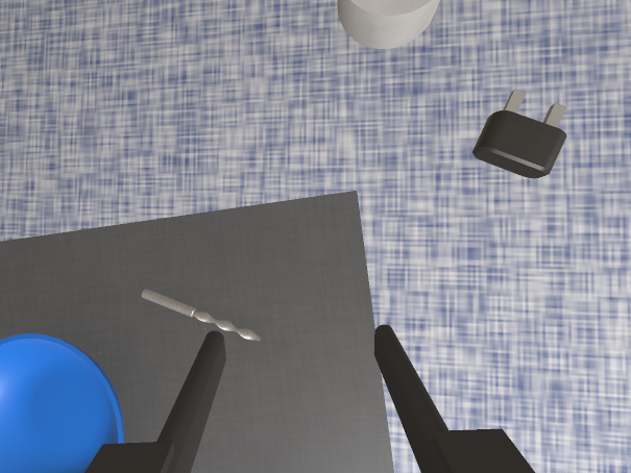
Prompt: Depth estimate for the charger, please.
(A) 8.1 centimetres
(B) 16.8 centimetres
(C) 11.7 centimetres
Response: (B) 16.8 centimetres

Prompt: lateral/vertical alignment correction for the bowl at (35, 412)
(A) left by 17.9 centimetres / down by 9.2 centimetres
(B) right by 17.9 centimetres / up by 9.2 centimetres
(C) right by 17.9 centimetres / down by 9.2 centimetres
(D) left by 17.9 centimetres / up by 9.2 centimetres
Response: (A) left by 17.9 centimetres / down by 9.2 centimetres

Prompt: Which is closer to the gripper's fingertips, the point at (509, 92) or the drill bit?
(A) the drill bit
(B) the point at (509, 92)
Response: (A) the drill bit

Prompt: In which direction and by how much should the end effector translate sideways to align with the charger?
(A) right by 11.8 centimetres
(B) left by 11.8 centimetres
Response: (A) right by 11.8 centimetres

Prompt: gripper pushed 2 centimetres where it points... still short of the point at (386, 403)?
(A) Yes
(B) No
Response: (A) Yes

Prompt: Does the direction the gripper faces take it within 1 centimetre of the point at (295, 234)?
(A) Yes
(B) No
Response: (B) No

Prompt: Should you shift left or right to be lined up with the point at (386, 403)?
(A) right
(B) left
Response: (A) right

